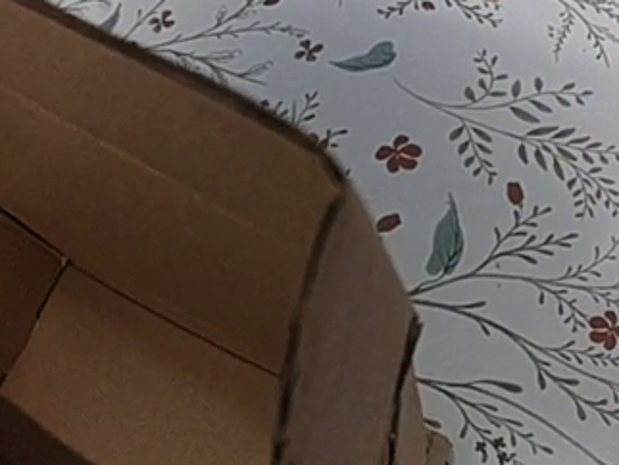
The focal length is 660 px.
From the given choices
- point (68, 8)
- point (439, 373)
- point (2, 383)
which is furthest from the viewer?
point (68, 8)

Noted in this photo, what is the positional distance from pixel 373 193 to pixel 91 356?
127 millimetres

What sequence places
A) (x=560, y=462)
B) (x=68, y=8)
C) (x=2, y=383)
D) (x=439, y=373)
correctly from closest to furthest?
(x=560, y=462) → (x=439, y=373) → (x=2, y=383) → (x=68, y=8)

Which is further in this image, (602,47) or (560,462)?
(602,47)

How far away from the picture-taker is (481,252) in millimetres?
234

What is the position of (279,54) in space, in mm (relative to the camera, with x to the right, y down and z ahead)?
(-14, -80, 288)

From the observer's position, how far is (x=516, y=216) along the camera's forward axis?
0.235 m

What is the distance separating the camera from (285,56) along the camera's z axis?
28.7 centimetres

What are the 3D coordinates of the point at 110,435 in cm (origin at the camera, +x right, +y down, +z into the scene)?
(-7.6, 7.6, 23.2)

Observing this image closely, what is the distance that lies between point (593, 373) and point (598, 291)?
3.0cm

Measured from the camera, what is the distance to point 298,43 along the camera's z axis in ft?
0.945

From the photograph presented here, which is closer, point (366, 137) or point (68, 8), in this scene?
point (366, 137)

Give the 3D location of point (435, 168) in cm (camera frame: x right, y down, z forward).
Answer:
(4.9, -2.5, 25.0)

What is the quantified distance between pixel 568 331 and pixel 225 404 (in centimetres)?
12.3

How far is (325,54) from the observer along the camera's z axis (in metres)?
0.282

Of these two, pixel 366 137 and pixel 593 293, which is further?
pixel 366 137

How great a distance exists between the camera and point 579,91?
0.247 meters

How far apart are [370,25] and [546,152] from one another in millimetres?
99

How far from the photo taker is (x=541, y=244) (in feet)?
0.752

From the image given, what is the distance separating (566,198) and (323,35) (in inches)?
5.11

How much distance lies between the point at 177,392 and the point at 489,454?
0.112 m

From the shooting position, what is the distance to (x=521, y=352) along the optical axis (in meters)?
0.217

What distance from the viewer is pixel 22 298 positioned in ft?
0.800
